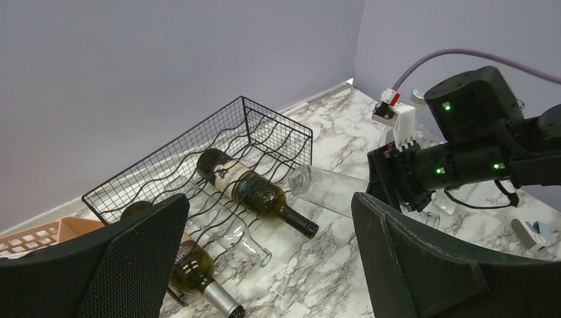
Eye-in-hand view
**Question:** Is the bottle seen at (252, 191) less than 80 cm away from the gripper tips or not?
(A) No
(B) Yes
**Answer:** B

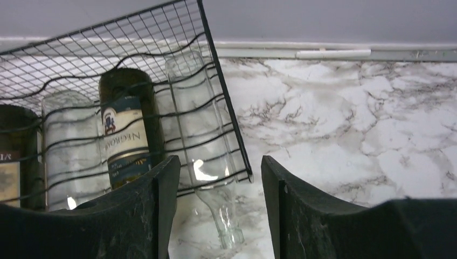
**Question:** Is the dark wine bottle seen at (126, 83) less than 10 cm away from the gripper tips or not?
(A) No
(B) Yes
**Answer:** A

